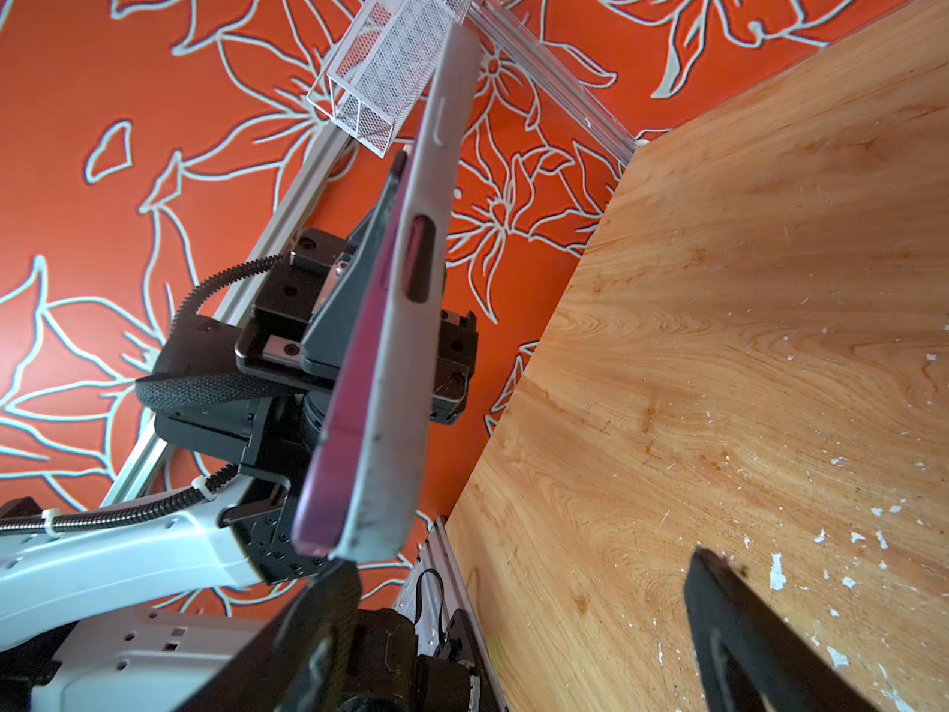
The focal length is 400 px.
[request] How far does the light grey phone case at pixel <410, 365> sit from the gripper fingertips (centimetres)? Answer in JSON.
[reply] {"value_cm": 5.5}
